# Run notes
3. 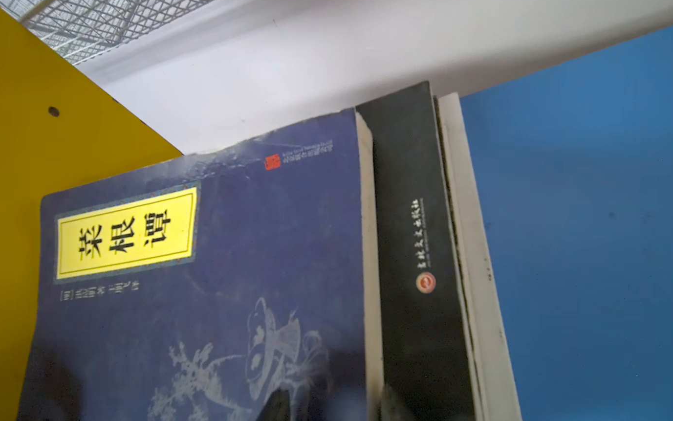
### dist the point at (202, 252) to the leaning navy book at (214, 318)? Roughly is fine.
26mm.

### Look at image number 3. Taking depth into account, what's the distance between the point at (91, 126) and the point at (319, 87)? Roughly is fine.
279mm.

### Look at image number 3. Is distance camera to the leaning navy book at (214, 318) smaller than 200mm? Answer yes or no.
Yes.

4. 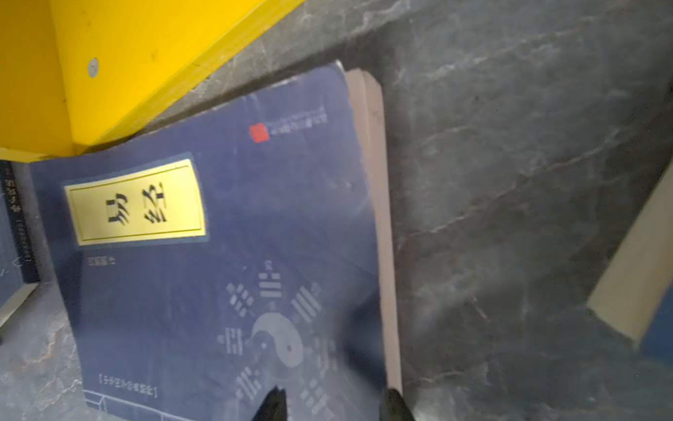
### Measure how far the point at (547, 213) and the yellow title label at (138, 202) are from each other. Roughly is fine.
162mm.

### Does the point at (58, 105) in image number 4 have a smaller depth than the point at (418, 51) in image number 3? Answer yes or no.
Yes.

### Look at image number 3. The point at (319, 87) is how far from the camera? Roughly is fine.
436mm.

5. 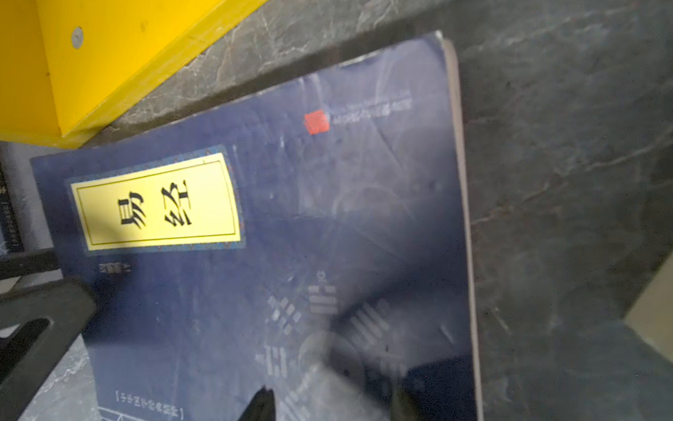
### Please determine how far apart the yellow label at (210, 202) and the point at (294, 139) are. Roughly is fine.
42mm.

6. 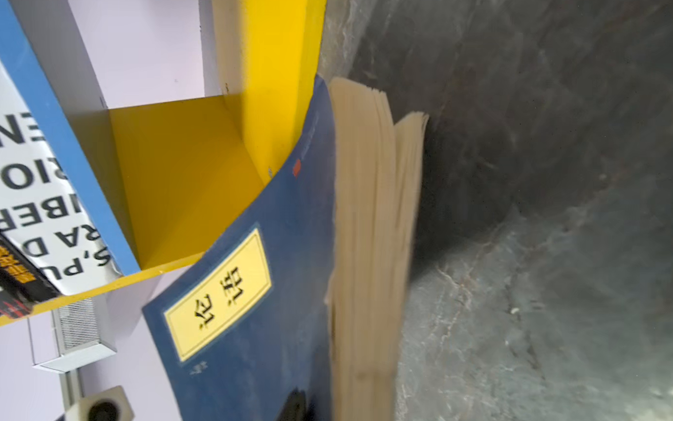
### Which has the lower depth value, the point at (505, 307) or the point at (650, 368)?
The point at (650, 368).

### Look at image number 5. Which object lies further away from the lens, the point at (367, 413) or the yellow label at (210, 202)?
The yellow label at (210, 202).

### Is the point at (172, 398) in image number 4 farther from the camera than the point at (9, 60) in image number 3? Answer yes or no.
No.

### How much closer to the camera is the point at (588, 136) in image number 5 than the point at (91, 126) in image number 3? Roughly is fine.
133mm.

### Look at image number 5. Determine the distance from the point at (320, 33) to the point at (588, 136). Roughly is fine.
86mm.

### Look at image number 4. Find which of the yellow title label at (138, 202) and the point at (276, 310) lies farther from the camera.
The yellow title label at (138, 202).

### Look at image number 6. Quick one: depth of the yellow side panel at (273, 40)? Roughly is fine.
220mm.

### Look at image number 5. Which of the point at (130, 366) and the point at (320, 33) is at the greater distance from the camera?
The point at (130, 366).

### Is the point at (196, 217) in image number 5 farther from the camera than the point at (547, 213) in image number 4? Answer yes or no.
Yes.

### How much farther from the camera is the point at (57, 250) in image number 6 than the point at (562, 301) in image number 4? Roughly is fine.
109mm.

